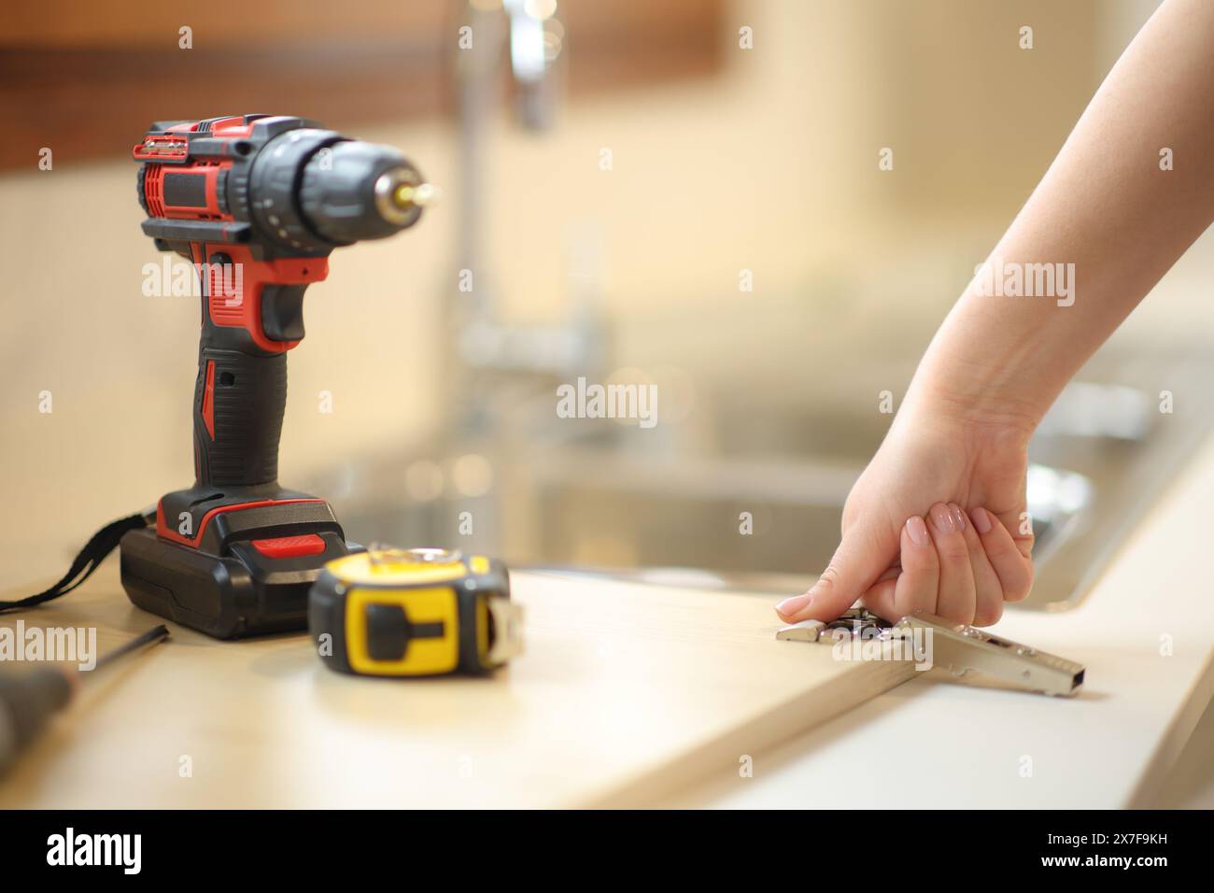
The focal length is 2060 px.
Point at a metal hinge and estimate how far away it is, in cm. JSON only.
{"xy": [948, 649], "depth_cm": 75.7}
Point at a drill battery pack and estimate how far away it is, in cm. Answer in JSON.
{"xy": [234, 565], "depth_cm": 76.3}
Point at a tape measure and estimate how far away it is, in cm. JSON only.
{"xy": [413, 614], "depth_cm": 71.8}
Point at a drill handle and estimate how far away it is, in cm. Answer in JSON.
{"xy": [244, 359], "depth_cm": 77.8}
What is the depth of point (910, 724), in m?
0.719
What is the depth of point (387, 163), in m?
0.704
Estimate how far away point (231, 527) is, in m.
0.769
